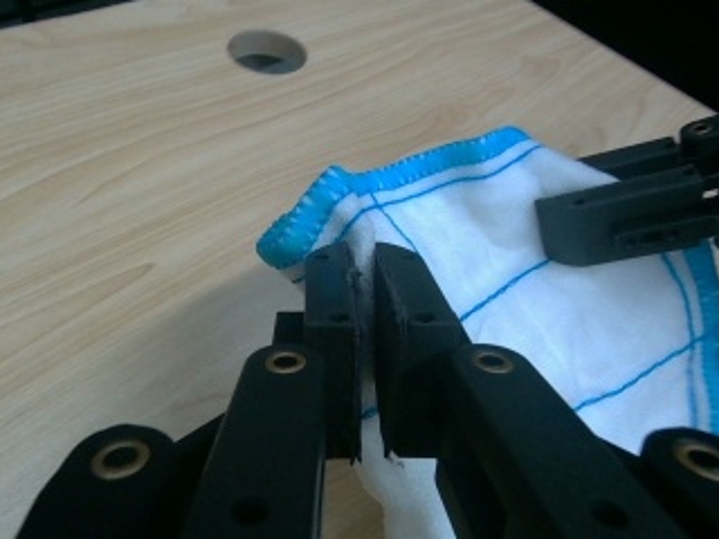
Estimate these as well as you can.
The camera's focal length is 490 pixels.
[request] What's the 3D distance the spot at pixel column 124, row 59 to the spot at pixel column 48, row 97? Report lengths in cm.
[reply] 5.1
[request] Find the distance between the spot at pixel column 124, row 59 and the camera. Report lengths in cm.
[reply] 26.4
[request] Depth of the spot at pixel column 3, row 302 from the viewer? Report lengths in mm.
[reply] 168
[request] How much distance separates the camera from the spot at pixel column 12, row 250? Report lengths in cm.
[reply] 18.1
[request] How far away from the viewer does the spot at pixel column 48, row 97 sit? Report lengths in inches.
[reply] 9.2
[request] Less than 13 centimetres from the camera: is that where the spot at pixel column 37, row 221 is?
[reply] No.
